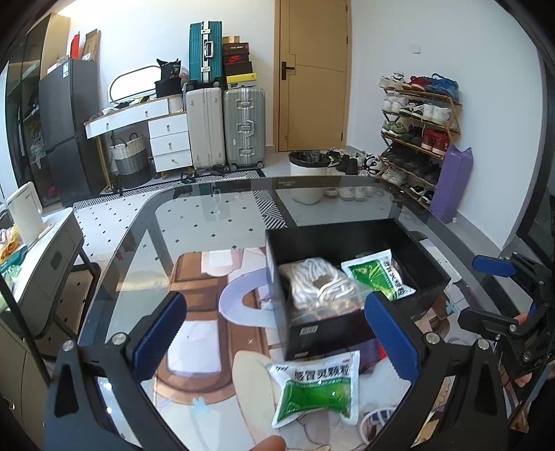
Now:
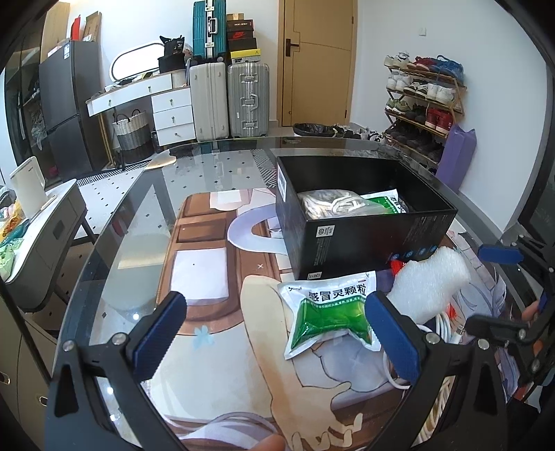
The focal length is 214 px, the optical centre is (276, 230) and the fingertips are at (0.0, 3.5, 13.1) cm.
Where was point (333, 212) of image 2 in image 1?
[320, 302]
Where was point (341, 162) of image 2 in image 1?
[331, 229]
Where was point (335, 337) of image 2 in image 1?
[318, 410]
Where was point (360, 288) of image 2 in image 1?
[343, 369]
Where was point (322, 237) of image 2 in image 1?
[306, 333]
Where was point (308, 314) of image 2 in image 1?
[293, 394]
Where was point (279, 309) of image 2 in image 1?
[267, 384]
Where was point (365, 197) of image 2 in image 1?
[357, 264]
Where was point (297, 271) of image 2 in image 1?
[285, 348]
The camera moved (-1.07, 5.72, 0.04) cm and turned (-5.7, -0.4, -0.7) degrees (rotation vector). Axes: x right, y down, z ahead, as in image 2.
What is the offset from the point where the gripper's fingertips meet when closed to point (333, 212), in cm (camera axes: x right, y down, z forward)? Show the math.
Match in image 1: (320, 302)
Lens distortion: small
Corrected for the turn = (320, 302) rotated by (5.7, 0.4, 0.7) degrees = (320, 280)
Shift in y = 280 − 212 = 68 px
Pixels from centre = 280 − 230 = 50 px
Depth = (focal length × move down − pixels from centre × move ahead) / shift = (214 × 5.72 − 50 × 0.04) / 68 = (1224.08 − 2) / 68 = 1222.08 / 68 = 18.0 cm
Right of the camera = (x − centre x) × depth / focal length = (333 − 276) × 18.0 / 214 = 4.8 cm
Down from the camera = (y − centre y) × depth / focal length = (212 − 230) × 18.0 / 214 = -1.5 cm
From the fingertips = (right, down, depth) − fingertips = (4.8, -1.5, 18.0) − (0.0, 3.5, 13.1) = (4.8, -5.0, 4.9) cm
If I closed now, would that point be between the fingertips? no
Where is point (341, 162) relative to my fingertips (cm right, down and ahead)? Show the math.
Match in image 1: (331, 229)
Lens distortion: too large to triangulate
Depth by eye ≈ 23.9 cm
Right of the camera ≈ 7.9 cm
Down from the camera ≈ -8.2 cm
From the fingertips = (right, down, depth) − fingertips = (7.9, -8.2, 23.9) − (0.0, 3.5, 13.1) = (7.9, -11.7, 10.8) cm
If I closed now, would that point be between the fingertips? no
